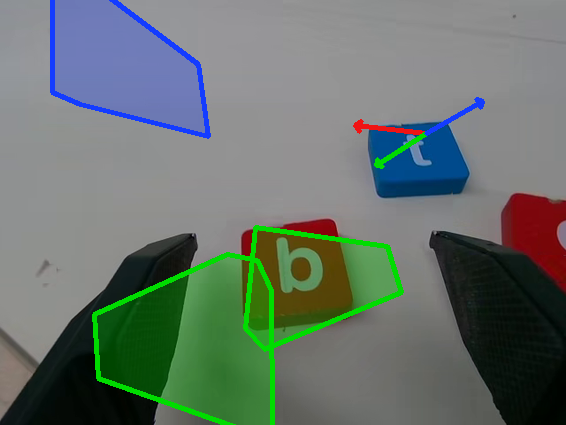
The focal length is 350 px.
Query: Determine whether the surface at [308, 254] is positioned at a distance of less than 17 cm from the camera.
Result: yes
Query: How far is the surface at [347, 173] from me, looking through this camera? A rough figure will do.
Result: 14 cm
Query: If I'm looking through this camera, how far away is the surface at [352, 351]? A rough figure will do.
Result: 10 cm
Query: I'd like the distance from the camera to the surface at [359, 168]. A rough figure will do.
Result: 14 cm
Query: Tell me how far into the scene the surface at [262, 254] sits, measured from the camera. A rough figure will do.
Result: 11 cm
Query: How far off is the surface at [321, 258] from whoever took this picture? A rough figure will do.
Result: 11 cm
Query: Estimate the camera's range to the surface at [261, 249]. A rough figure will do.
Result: 11 cm
